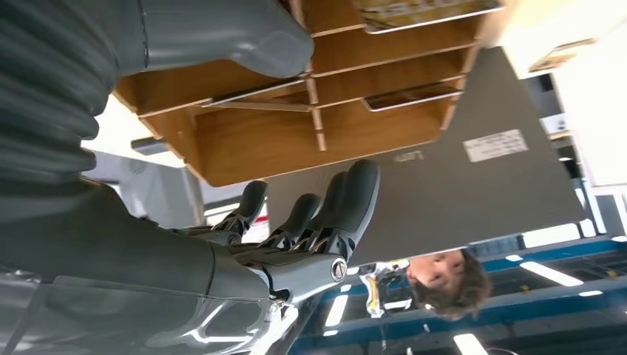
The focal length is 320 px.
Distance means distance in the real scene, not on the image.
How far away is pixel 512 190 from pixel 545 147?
0.066m

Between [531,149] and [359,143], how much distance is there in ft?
0.811

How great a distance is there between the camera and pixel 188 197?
1528mm

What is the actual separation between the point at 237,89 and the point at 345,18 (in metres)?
0.071

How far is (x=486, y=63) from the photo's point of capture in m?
0.418

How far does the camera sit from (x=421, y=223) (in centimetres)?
36.5

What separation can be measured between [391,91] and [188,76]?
0.124 m

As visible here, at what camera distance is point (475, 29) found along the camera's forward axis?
181 mm

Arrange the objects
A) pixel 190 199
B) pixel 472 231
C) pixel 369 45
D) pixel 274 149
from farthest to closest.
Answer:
pixel 190 199 → pixel 472 231 → pixel 274 149 → pixel 369 45

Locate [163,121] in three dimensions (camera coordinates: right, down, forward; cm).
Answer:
(-9.8, -3.9, 20.8)

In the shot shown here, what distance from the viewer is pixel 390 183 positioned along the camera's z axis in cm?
38.7

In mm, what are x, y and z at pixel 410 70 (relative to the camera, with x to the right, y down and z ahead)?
(63, -72, 205)

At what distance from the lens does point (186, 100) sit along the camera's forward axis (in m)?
0.185

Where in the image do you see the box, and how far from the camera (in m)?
[251,141], 0.253 m

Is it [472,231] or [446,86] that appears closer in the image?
[446,86]

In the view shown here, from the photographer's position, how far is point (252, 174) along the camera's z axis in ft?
0.811

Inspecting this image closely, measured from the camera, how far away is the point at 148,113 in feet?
0.606
